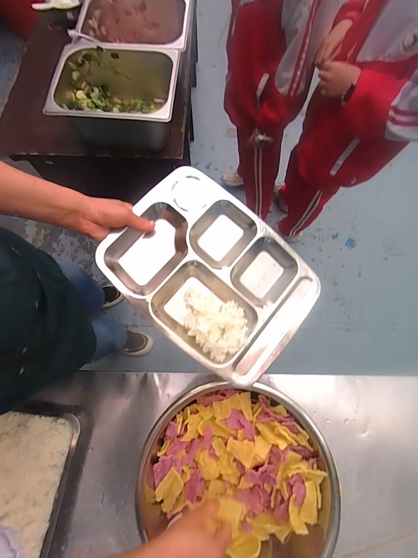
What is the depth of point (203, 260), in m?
0.45
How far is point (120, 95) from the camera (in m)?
0.70
